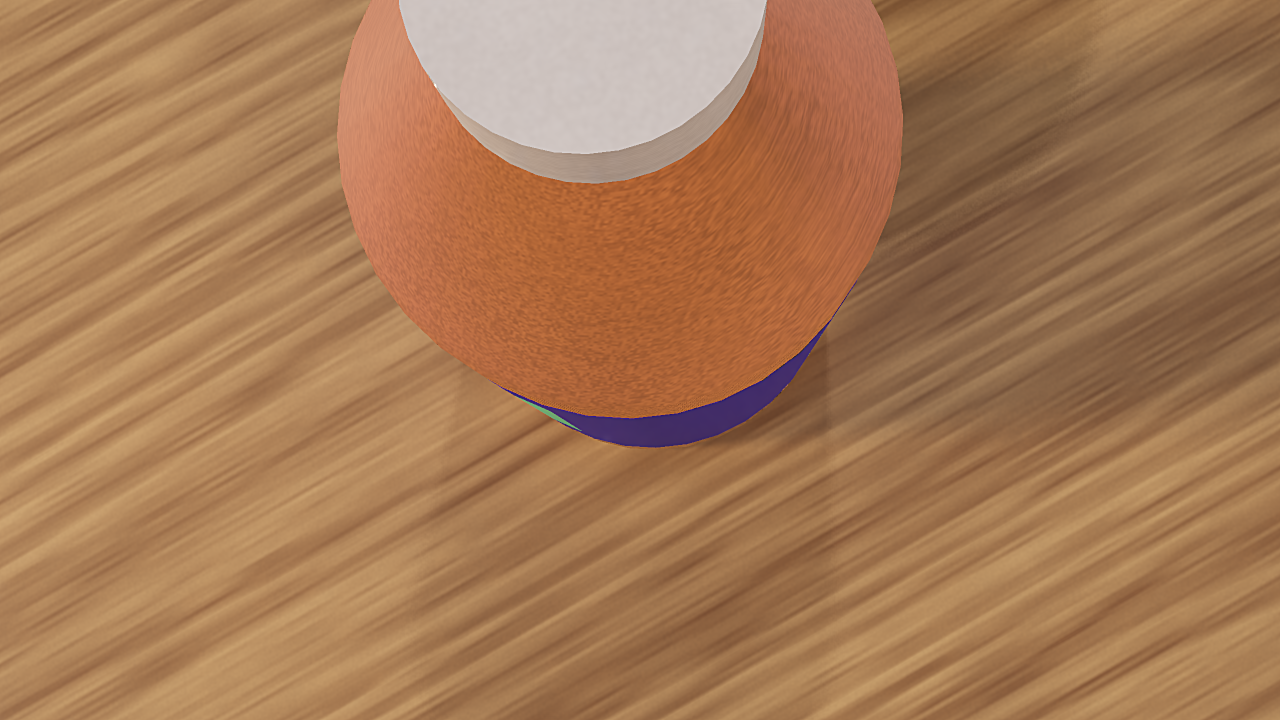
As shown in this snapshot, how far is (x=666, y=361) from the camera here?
193 mm

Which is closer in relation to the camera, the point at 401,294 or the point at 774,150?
the point at 774,150

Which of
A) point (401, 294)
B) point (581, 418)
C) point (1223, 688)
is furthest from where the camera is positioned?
point (1223, 688)

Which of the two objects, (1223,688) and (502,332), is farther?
(1223,688)

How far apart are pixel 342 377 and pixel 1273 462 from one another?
0.174 metres

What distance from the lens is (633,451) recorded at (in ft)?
1.105

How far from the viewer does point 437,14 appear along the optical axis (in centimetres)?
14.4

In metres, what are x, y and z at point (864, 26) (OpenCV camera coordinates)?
(0.025, -0.036, 0.197)

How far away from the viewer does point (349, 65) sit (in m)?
0.204

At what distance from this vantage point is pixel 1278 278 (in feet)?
1.099

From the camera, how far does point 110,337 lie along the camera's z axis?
342 millimetres

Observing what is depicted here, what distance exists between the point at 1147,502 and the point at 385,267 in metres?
0.184

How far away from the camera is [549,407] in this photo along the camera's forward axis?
0.724ft

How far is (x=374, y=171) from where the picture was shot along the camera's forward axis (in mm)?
193

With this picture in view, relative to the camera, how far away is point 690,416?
9.20 inches

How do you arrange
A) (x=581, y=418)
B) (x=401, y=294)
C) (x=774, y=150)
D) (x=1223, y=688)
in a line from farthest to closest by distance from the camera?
(x=1223, y=688)
(x=581, y=418)
(x=401, y=294)
(x=774, y=150)

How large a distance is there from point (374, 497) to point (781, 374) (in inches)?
4.77

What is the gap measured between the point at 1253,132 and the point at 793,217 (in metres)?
0.185

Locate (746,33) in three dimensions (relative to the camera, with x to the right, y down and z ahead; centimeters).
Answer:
(0.8, -2.6, 14.3)

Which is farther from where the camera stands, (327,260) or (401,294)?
(327,260)

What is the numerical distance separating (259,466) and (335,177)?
57 mm

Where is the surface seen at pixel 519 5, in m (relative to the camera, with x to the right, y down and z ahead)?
(-0.010, -0.028, 0.144)
